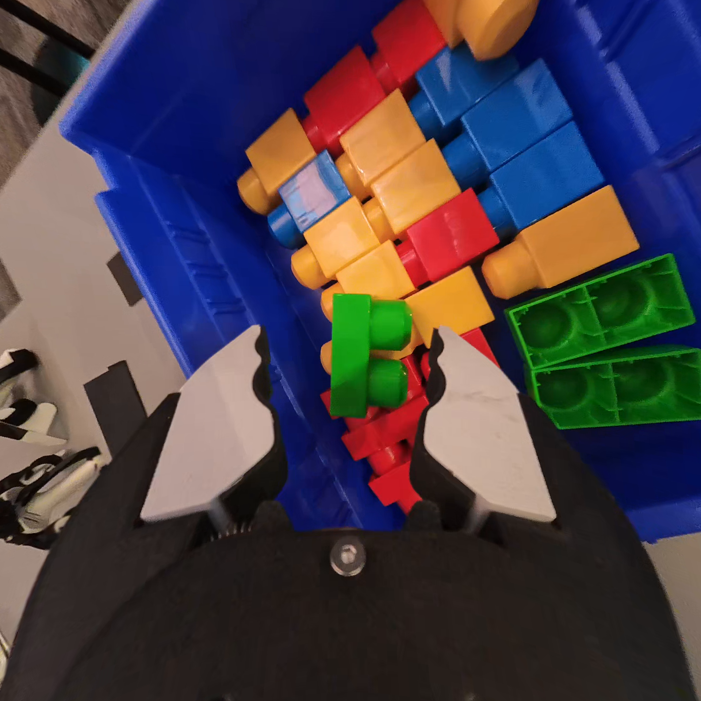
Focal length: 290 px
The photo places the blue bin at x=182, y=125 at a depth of 15.4 cm.
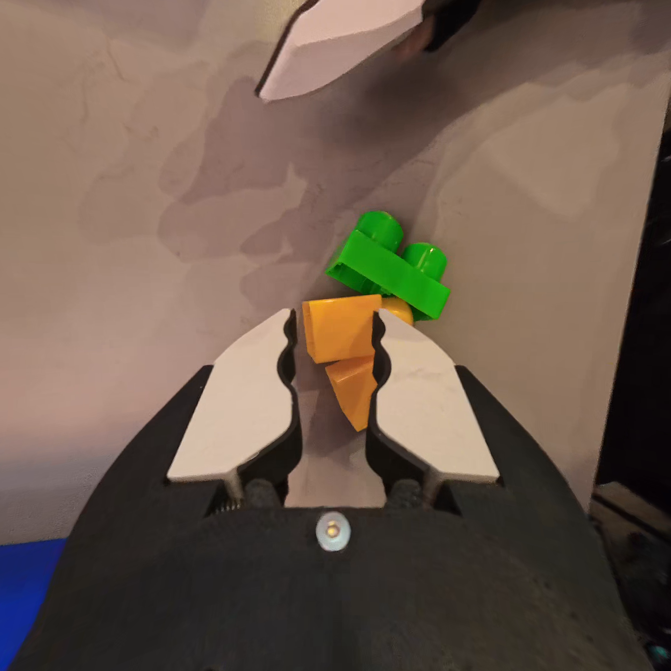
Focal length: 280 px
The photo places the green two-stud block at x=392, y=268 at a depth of 14.4 cm.
